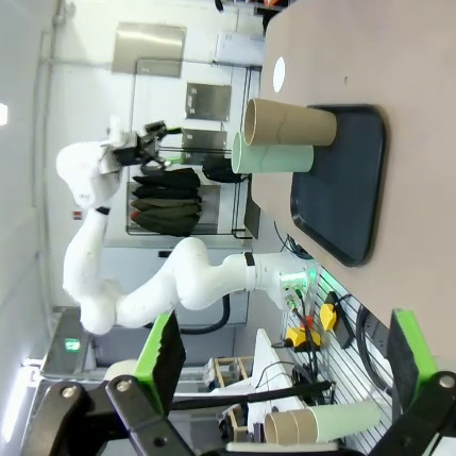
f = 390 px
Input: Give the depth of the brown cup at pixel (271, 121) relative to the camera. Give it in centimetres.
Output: 63.6 cm
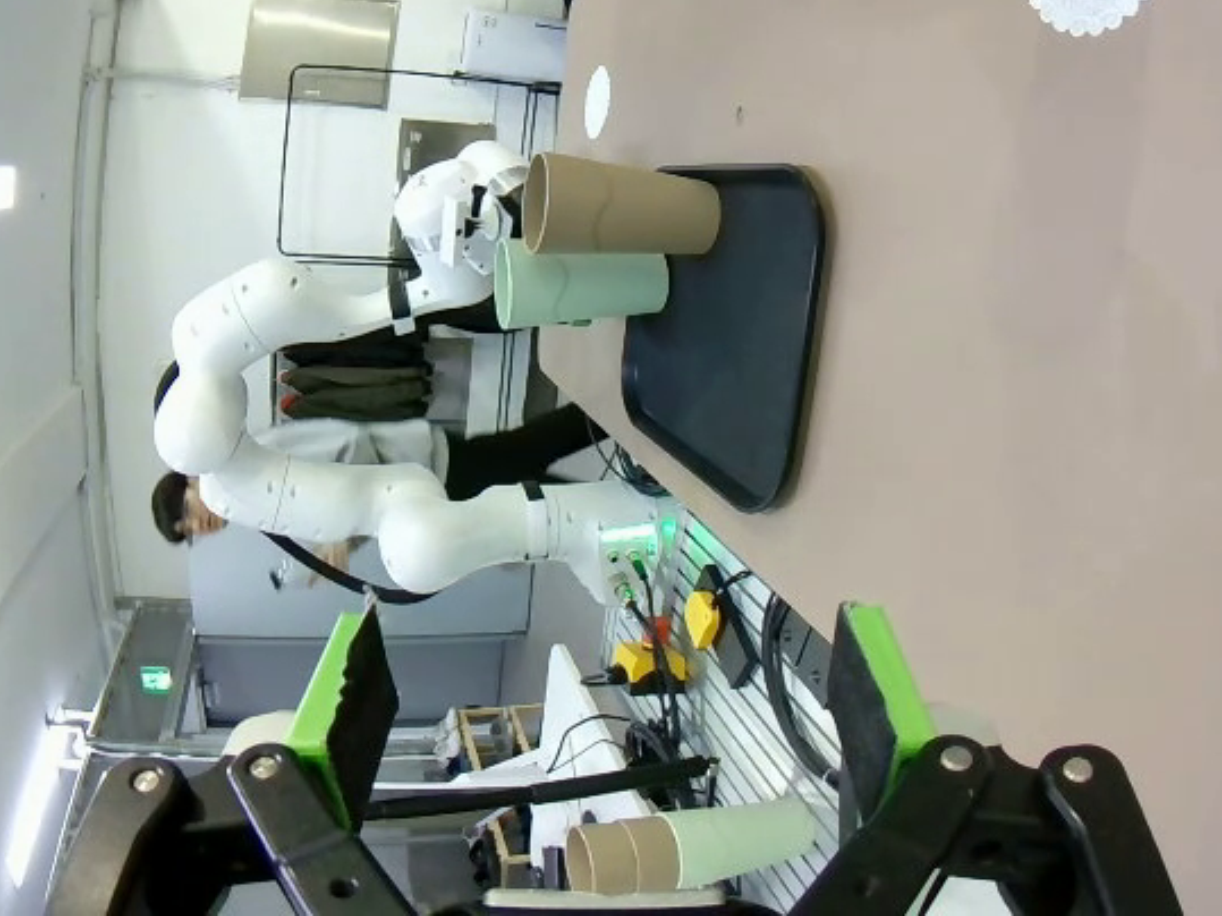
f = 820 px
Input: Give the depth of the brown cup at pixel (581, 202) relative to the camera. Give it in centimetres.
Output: 63.6 cm
